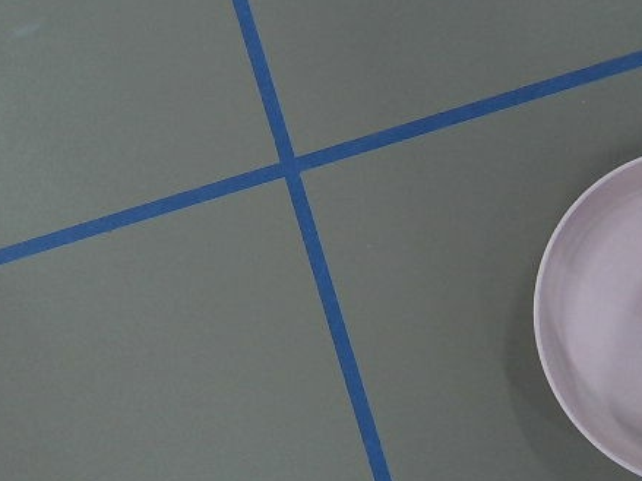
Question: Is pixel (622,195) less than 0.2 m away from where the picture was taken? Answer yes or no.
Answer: No.

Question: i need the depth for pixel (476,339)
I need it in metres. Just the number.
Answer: 0.418

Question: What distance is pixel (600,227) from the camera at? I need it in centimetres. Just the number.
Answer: 40.6

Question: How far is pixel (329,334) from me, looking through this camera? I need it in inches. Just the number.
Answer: 16.9

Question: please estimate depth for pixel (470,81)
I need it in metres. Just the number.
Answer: 0.432

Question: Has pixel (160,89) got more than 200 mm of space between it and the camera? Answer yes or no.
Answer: Yes.

